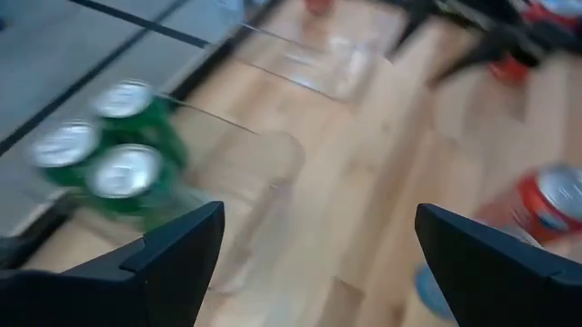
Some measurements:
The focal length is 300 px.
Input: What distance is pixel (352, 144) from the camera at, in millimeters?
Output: 422
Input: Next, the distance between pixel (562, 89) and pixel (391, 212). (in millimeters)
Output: 382
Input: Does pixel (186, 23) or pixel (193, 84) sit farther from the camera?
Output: pixel (186, 23)
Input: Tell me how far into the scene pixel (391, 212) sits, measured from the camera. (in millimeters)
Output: 369
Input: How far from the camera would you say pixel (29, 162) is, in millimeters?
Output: 1423
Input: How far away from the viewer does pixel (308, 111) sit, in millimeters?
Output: 453
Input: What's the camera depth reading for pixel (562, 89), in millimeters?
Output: 477
